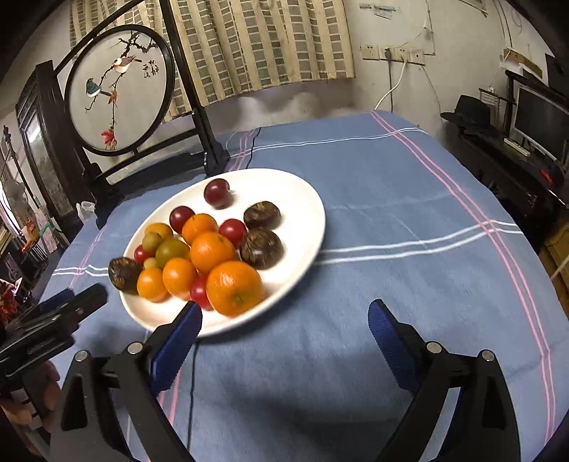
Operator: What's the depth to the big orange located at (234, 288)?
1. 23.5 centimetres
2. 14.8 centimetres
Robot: 2
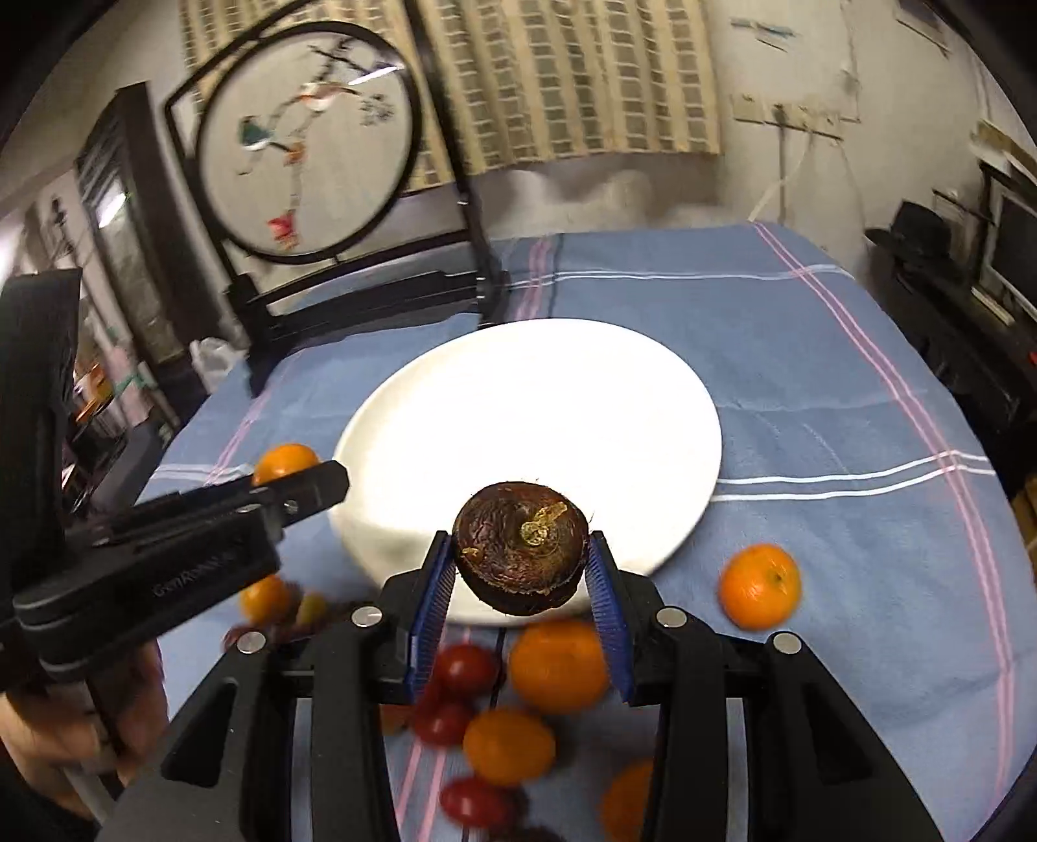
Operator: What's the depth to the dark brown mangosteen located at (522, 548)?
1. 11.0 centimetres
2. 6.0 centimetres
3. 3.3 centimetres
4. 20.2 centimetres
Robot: 1
